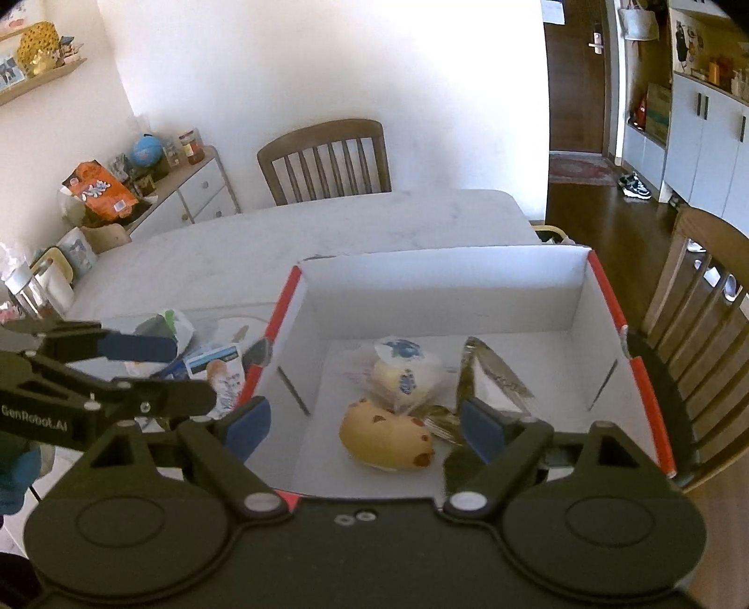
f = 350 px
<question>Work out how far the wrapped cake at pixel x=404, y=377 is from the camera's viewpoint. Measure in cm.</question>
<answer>28.2 centimetres</answer>
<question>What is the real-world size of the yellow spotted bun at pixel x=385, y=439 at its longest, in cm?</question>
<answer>7.7 centimetres</answer>
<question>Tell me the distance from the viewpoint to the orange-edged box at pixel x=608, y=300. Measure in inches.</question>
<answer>8.8 inches</answer>
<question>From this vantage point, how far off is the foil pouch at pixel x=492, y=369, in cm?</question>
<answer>25.4 centimetres</answer>
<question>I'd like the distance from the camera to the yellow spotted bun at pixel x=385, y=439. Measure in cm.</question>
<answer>25.2 centimetres</answer>
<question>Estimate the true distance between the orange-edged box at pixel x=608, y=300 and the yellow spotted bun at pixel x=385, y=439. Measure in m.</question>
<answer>0.206 metres</answer>
